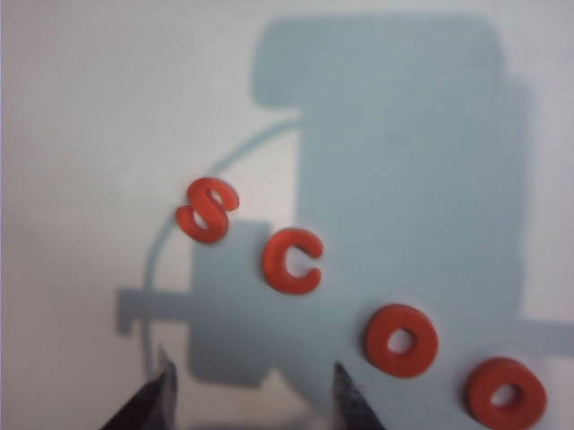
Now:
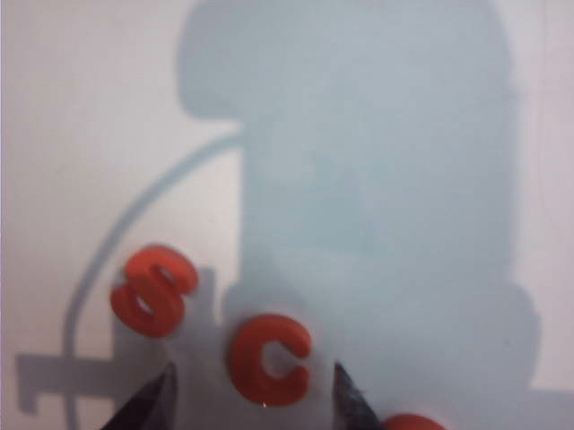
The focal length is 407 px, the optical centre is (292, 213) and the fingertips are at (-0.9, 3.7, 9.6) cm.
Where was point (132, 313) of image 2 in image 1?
[190, 225]
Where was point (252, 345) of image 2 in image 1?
[279, 248]
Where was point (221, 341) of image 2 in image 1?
[256, 248]
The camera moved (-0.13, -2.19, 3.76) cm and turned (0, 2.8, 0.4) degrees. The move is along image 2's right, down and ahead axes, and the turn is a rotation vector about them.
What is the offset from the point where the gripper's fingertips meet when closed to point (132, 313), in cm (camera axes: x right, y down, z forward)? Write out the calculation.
In image 1: (190, 225)
Lens distortion: small
Corrected for the turn = (190, 225) rotated by (0, -2.8, -0.4) degrees = (169, 226)
Disparity in y = 226 - 313 = -87 px
Pixels from centre = 226 - 213 = 13 px
Depth = (focal length × move down - pixels from centre × move ahead) / disparity = (407 × (-2.19) - 13 × 3.76) / (-87) = (-891.33 - 48.88) / (-87) = -940.21 / (-87) = 10.8 cm
Right of the camera = (x - centre x) × depth / focal length = (132 - 292) × 10.8 / 407 = -4.2 cm
Down from the camera = (y - centre y) × depth / focal length = (313 - 213) × 10.8 / 407 = 2.7 cm
From the fingertips = (right, down, depth) - fingertips = (-4.2, 2.7, 10.8) - (-0.9, 3.7, 9.6) = (-3.3, -1.0, 1.2) cm
Would closing now pinch that exact spot? no
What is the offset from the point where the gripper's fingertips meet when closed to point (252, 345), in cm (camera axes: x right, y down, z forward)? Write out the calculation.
In image 1: (279, 248)
Lens distortion: small
Corrected for the turn = (279, 248) rotated by (0, -2.8, -0.4) degrees = (259, 248)
Disparity in y = 248 - 345 = -97 px
Pixels from centre = 248 - 213 = 35 px
Depth = (focal length × move down - pixels from centre × move ahead) / disparity = (407 × (-2.19) - 35 × 3.76) / (-97) = (-891.33 - 131.6) / (-97) = -1022.93 / (-97) = 10.5 cm
Right of the camera = (x - centre x) × depth / focal length = (252 - 292) × 10.5 / 407 = -1.0 cm
Down from the camera = (y - centre y) × depth / focal length = (345 - 213) × 10.5 / 407 = 3.4 cm
From the fingertips = (right, down, depth) - fingertips = (-1.0, 3.4, 10.5) - (-0.9, 3.7, 9.6) = (-0.1, -0.3, 0.9) cm
Would closing now pinch that exact spot? maybe
